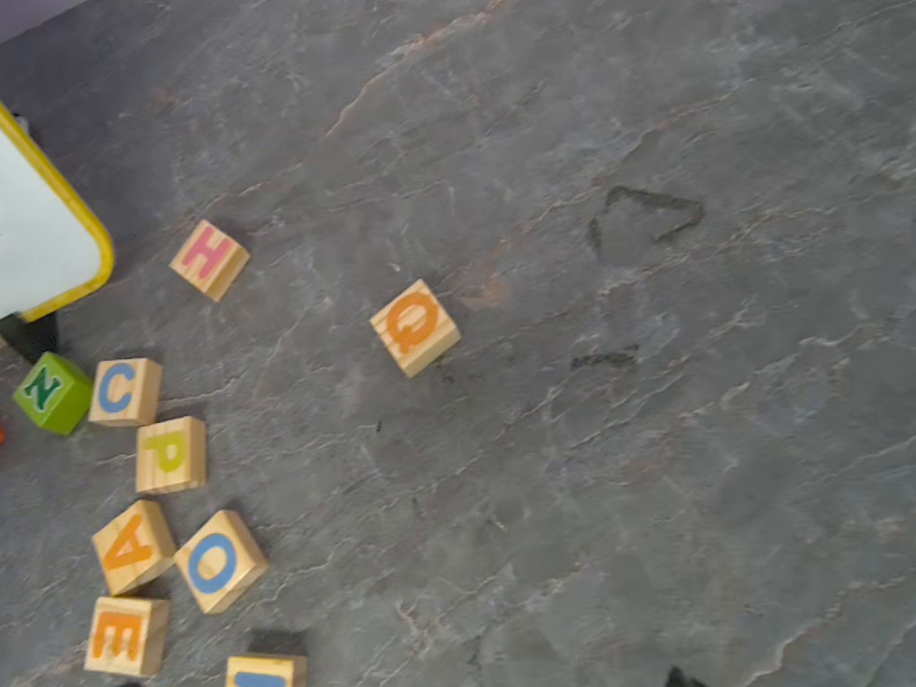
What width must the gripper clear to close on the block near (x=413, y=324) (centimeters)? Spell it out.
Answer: Three centimetres.
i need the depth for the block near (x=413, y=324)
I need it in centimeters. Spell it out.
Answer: Twenty-seven centimetres.
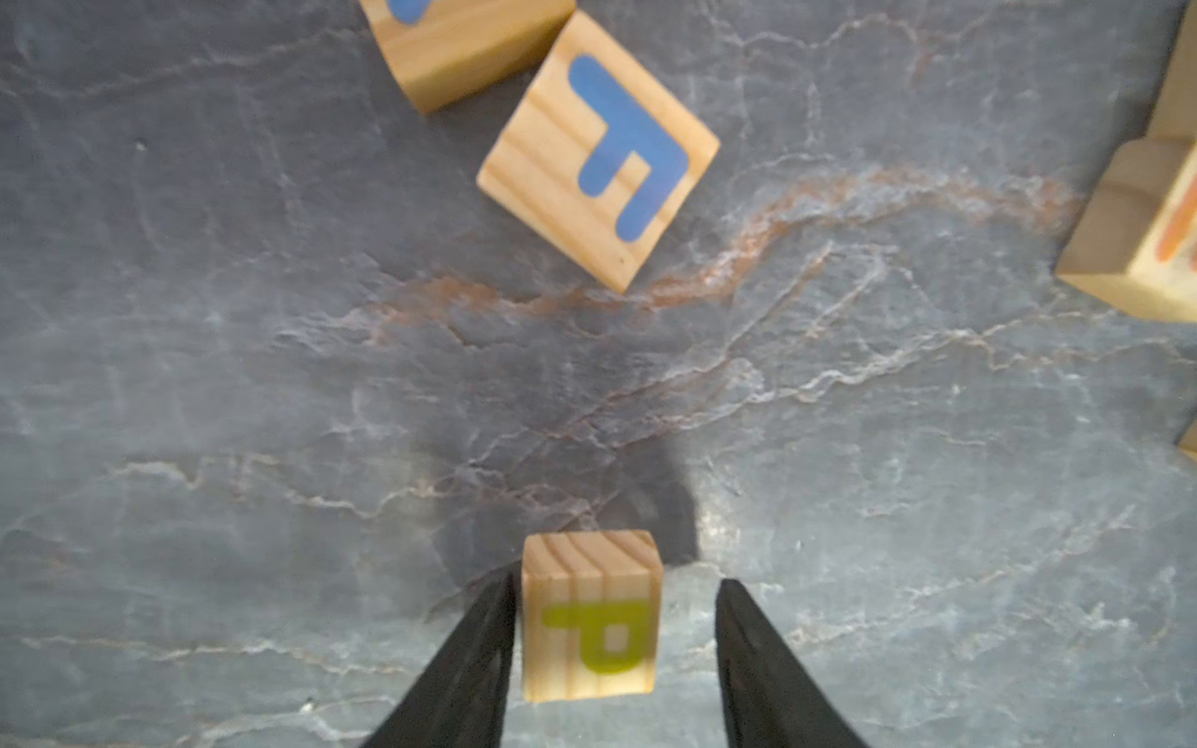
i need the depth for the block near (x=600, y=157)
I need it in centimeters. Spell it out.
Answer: Seven centimetres.
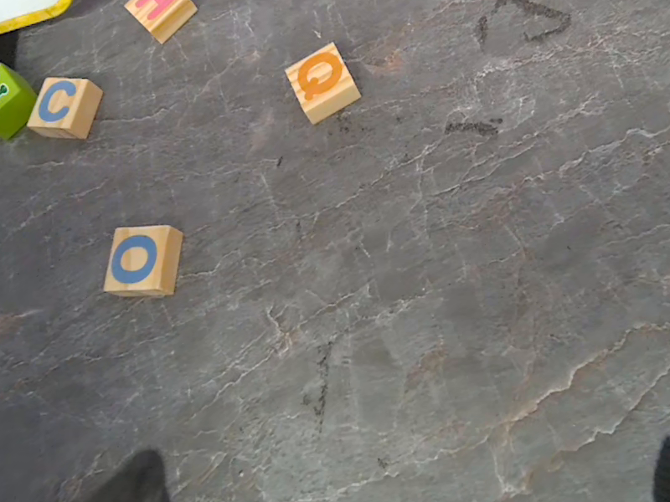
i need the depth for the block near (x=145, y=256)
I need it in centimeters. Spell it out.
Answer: Twenty-eight centimetres.
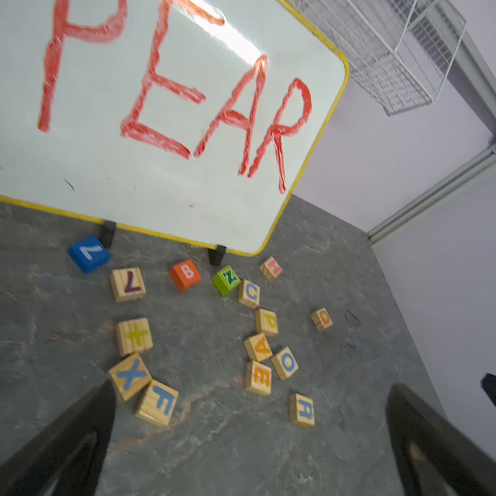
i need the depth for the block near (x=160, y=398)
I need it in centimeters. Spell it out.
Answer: Twenty-seven centimetres.
